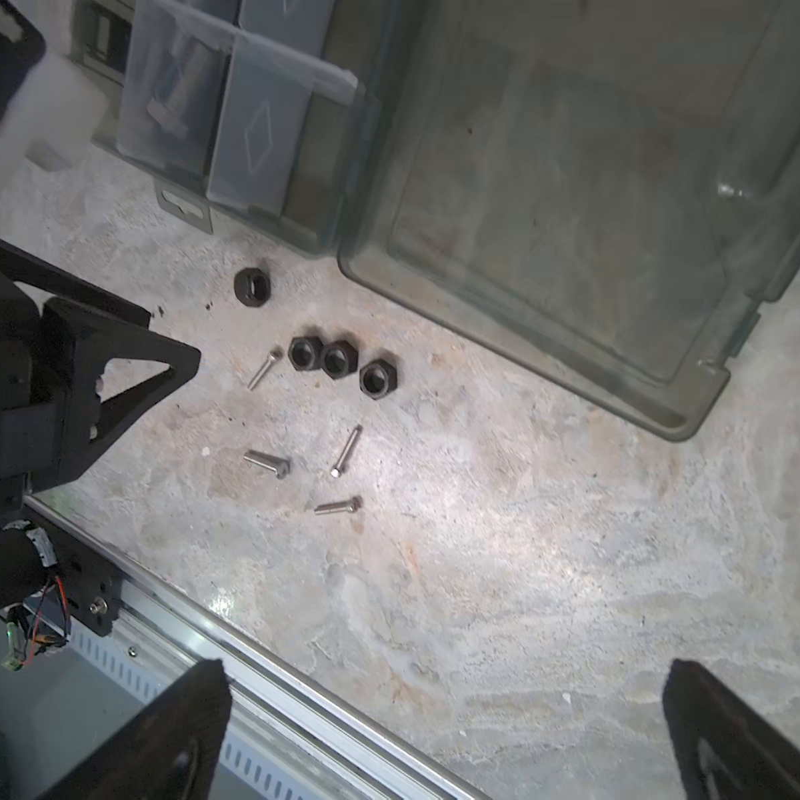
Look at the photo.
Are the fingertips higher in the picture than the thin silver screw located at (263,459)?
No.
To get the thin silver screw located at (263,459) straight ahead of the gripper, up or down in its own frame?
To aim directly at the thin silver screw located at (263,459), the end effector must shift, in its own frame, down.
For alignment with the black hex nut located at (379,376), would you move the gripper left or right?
Should be left.
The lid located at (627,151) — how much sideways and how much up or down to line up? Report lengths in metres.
0.092 meters to the right and 0.101 meters up, then it's aligned.
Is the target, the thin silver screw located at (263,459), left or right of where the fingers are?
left
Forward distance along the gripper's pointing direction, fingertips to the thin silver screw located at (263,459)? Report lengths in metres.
Around 0.222 meters forward.
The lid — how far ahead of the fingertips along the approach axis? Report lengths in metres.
About 0.188 meters along the axis.
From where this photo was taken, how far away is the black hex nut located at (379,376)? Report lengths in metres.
0.285 meters.
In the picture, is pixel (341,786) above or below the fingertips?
In the picture, pixel (341,786) is below the fingertips.
